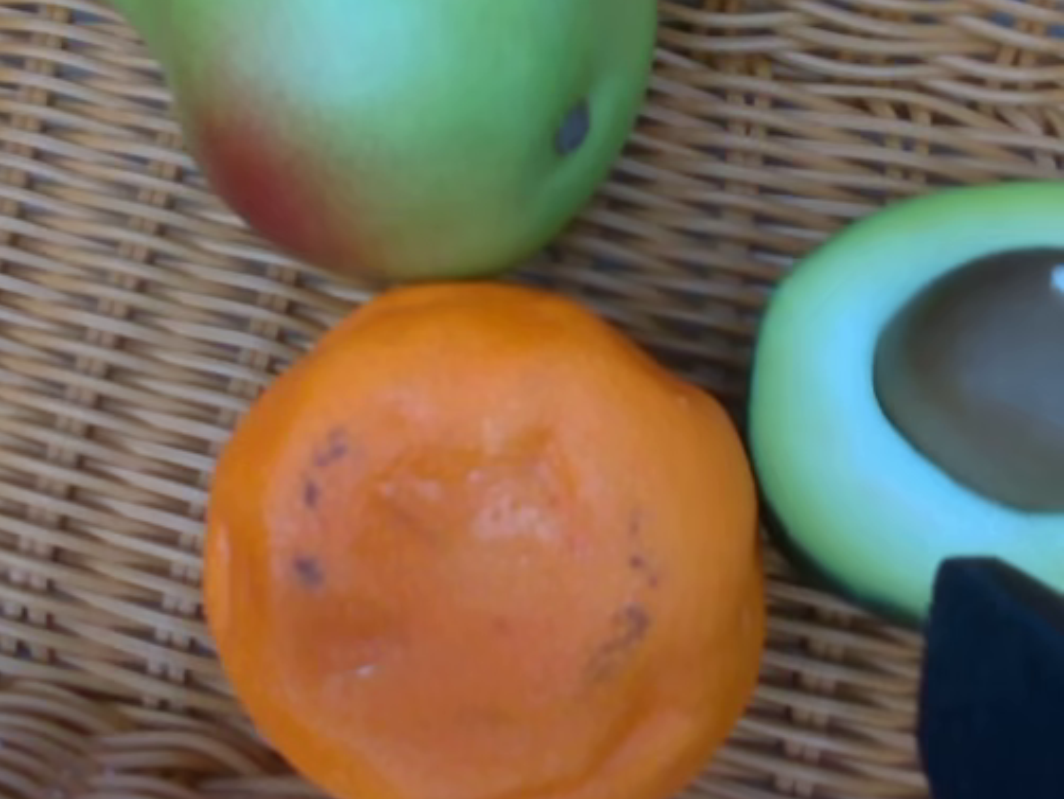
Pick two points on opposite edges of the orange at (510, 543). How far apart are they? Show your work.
Physical size: about 6.8 cm
Edge pixels: (206, 543), (757, 543)
Size in pixels = 757 - 206 = 551 px
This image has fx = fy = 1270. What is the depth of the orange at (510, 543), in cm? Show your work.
Distance = focal length * physical size / size in pixels = 1270 * 6.8 / 551 = 15.7 cm
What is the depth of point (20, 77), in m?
0.222
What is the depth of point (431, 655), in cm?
14.6
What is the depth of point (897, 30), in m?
0.202
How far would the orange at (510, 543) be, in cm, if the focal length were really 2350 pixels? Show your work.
Distance = focal length * physical size / size in pixels = 2350 * 6.8 / 551 = 29.0 cm
